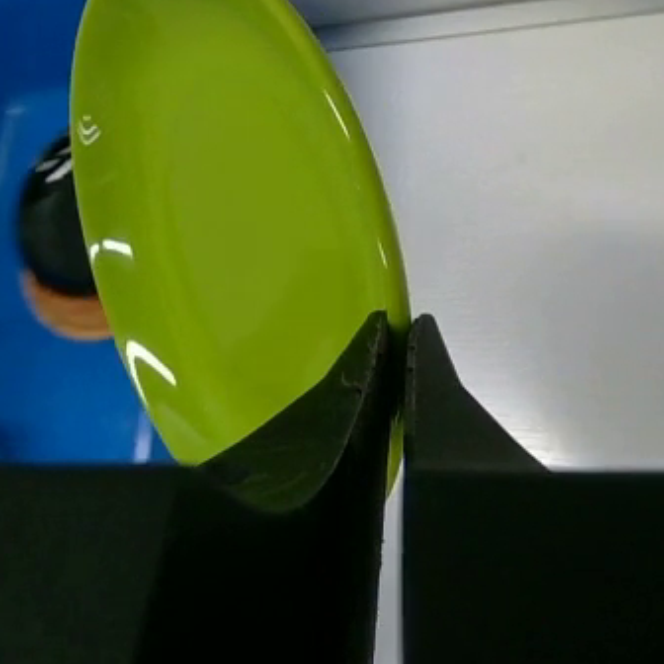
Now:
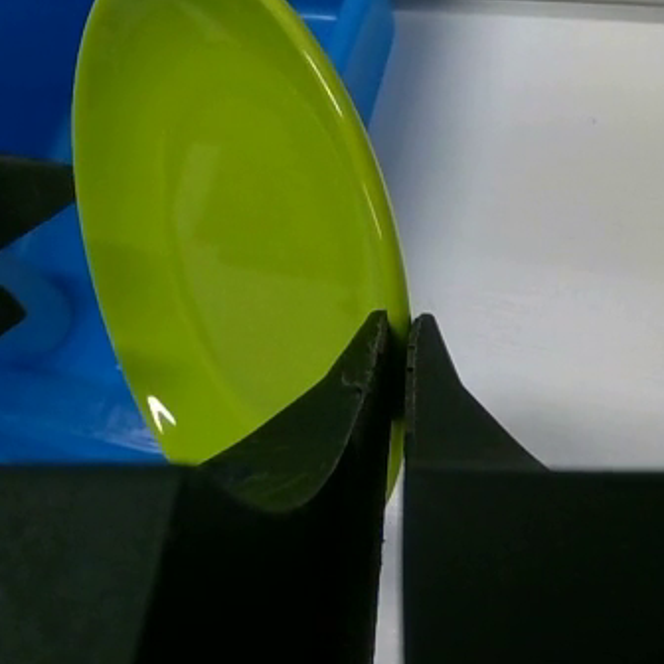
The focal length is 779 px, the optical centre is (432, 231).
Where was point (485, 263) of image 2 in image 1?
hidden
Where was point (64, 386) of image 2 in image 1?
hidden
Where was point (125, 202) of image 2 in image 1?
moved
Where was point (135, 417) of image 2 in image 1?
hidden
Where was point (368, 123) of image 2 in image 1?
hidden
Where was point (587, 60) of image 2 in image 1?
[511, 77]
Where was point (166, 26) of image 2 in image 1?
moved
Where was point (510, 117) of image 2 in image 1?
[433, 162]
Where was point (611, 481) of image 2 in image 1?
on the gripper
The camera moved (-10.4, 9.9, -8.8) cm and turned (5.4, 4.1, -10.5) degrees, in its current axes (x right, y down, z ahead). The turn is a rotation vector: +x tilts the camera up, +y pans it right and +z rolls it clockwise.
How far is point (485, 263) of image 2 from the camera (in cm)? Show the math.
In image 1: hidden, so can't triangulate
Depth by eye ≈ 62.8 cm
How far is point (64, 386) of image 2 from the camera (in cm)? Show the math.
In image 1: hidden, so can't triangulate
Depth by eye ≈ 64.3 cm
